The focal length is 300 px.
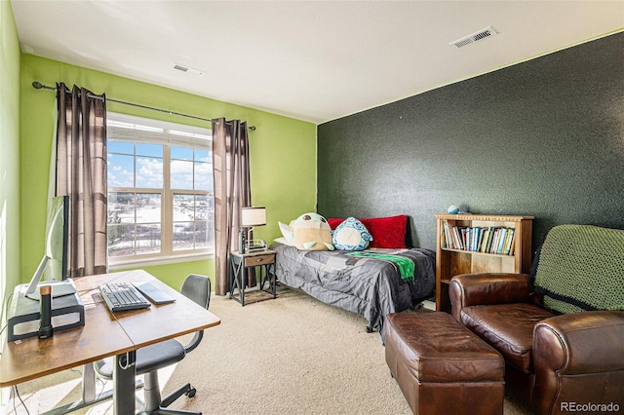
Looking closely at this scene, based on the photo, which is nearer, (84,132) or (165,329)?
(165,329)

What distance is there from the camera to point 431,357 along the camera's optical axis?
156cm

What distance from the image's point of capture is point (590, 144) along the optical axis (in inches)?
96.5

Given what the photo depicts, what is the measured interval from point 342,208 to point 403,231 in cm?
114

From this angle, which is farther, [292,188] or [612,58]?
[292,188]

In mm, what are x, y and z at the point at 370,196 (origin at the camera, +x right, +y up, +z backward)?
(800, 155, -4199)

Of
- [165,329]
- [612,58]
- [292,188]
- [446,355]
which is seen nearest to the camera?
[165,329]

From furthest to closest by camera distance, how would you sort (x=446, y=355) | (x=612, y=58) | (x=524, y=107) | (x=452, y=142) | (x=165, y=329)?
(x=452, y=142) → (x=524, y=107) → (x=612, y=58) → (x=446, y=355) → (x=165, y=329)

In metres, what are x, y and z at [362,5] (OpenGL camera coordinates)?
(0.33, 1.33, -2.01)

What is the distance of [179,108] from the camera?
3.56 meters

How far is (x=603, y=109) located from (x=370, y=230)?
93.6 inches

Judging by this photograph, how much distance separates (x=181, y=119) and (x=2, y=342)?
2.65 metres

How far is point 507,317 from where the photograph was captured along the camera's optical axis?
6.46ft

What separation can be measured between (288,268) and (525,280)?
2.40 m

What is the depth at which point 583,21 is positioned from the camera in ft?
7.25

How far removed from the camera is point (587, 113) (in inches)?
97.2

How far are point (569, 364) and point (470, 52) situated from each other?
241 centimetres

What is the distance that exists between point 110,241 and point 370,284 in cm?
270

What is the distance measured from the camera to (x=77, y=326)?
3.79ft

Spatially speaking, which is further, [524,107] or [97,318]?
[524,107]

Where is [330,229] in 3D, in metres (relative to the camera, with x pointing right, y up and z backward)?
(0.23, -0.28, -3.85)

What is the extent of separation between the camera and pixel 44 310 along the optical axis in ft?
3.51

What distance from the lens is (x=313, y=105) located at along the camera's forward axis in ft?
13.3
